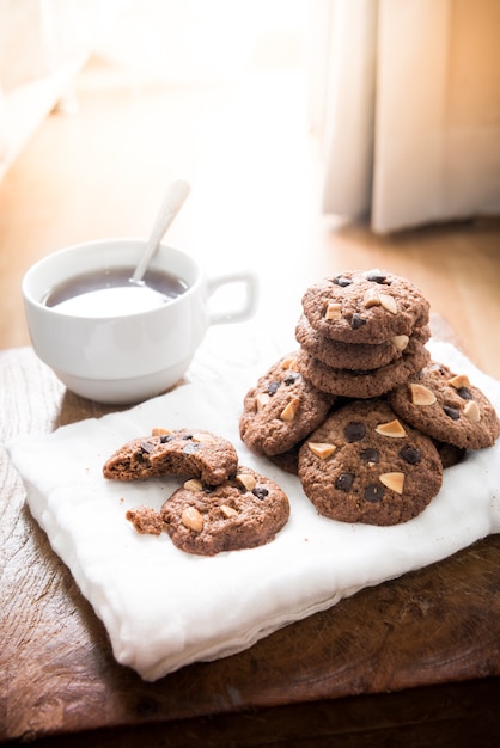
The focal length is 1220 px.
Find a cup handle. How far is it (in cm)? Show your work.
Pixel: (247, 299)
Opposite edges: (220, 324), (249, 273)
Apparent size = sqrt((249 - 220)**2 + (324 - 273)**2) = 59 px
Actual size ~ 3.0 cm
Distance from the camera = focal length * actual size / apparent size = 1220 * 3.0 / 59 = 62.0 cm
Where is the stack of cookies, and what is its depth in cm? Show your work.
Pixel: (363, 333)
Opposite edges: (298, 362), (428, 304)
Apparent size = sqrt((428 - 298)**2 + (362 - 304)**2) = 142 px
Actual size ~ 6.0 cm
Distance from the camera = focal length * actual size / apparent size = 1220 * 6.0 / 142 = 51.5 cm
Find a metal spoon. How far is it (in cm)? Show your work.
Pixel: (162, 225)
Opposite edges: (134, 282), (183, 181)
Apparent size = sqrt((183 - 134)**2 + (282 - 181)**2) = 112 px
Actual size ~ 5.6 cm
Distance from the camera = focal length * actual size / apparent size = 1220 * 5.6 / 112 = 61.0 cm
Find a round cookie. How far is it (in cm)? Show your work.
Pixel: (369, 466)
Opposite edges: (299, 453), (441, 479)
Apparent size = sqrt((441 - 299)**2 + (479 - 453)**2) = 144 px
Actual size ~ 6.0 cm
Distance from the camera = focal length * actual size / apparent size = 1220 * 6.0 / 144 = 50.8 cm
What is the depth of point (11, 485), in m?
0.555
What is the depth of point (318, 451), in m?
0.513
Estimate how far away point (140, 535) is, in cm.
49.7
